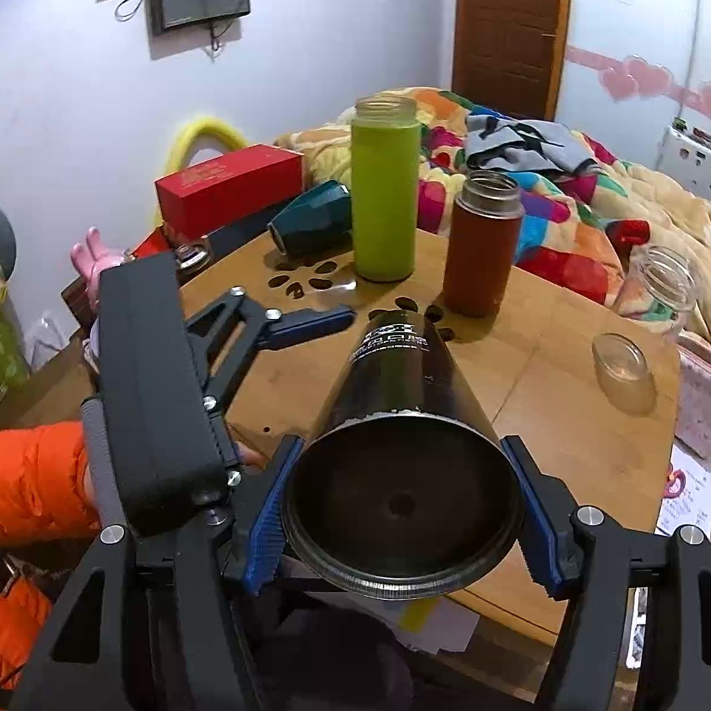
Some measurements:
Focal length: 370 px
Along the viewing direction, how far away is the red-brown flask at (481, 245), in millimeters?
Depth: 287 millimeters.
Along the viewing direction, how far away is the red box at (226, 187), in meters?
Roughly 0.566 meters from the viewpoint.
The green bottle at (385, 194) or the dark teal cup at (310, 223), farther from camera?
The dark teal cup is further away.
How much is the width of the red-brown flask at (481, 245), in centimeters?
Something like 5.8 centimeters.
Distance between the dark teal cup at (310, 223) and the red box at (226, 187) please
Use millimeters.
The distance is about 328 millimeters.
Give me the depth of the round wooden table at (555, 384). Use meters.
Estimated at 0.296 meters.
